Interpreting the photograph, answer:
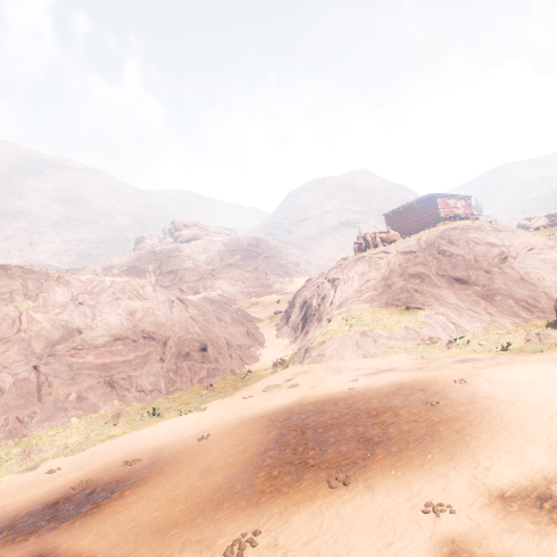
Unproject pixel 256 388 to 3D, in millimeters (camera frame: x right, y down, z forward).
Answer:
(-1257, 6478, 21228)

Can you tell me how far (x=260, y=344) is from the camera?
3435 centimetres

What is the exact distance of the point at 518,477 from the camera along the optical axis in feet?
21.8

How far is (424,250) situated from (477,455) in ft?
78.8

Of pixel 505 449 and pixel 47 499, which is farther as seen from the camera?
pixel 47 499

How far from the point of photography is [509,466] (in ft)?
23.2

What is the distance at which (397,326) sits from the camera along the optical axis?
73.5ft

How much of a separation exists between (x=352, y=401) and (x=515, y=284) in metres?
18.1

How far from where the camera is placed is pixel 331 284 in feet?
111

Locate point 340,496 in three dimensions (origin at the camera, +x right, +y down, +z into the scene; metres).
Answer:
(1.32, 4.62, 7.53)

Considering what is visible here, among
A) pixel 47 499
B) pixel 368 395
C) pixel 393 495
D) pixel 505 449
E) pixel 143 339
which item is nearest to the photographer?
pixel 393 495

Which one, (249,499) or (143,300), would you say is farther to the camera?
(143,300)

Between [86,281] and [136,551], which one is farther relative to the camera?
[86,281]

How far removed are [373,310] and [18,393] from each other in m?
22.7

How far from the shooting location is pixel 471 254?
27946mm

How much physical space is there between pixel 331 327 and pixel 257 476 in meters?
17.9

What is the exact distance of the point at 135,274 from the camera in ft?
204

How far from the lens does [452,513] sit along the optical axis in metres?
6.02

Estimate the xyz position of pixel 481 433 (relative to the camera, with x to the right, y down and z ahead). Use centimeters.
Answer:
(510, 391, 884)

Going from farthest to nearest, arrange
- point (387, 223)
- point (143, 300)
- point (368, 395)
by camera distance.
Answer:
point (387, 223)
point (143, 300)
point (368, 395)

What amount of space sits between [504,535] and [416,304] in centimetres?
2135

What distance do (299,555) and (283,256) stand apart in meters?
61.9

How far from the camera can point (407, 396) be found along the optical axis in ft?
43.5
